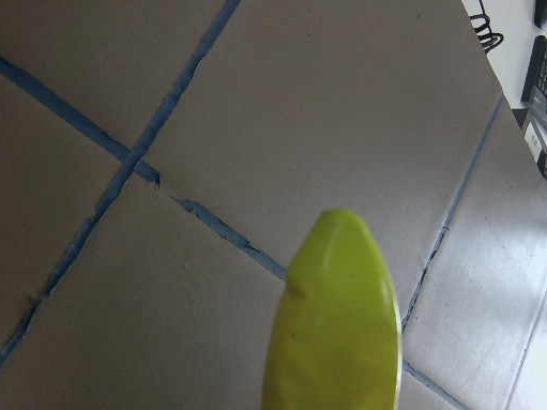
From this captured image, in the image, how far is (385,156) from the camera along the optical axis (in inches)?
21.07

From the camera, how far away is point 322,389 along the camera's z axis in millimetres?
125

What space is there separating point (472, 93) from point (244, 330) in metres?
0.43

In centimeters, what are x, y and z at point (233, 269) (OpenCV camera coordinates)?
(-3.3, 5.3, 41.2)

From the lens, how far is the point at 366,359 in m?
0.12

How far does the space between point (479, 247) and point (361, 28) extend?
382mm

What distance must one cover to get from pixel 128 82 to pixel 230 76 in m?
0.09

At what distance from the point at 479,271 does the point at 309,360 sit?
658 millimetres

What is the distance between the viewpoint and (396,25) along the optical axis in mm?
522

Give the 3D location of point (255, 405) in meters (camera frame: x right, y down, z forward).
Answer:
(-0.016, 0.180, 0.445)

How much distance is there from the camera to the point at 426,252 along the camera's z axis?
61.2cm

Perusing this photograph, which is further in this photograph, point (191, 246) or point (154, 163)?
point (191, 246)

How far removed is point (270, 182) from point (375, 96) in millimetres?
163

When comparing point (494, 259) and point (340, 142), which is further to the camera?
point (494, 259)

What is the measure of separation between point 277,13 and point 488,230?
0.48 meters

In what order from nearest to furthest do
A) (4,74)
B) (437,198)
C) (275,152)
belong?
(4,74) < (275,152) < (437,198)

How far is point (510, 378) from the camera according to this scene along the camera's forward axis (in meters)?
0.84

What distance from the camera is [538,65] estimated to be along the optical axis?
973 millimetres

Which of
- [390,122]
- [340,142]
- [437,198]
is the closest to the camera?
[340,142]

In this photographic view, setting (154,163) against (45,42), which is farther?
(154,163)

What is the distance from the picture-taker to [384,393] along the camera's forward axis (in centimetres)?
12.4

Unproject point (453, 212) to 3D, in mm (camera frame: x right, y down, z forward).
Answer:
(234, 10, 646)

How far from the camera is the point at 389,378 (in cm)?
12.4
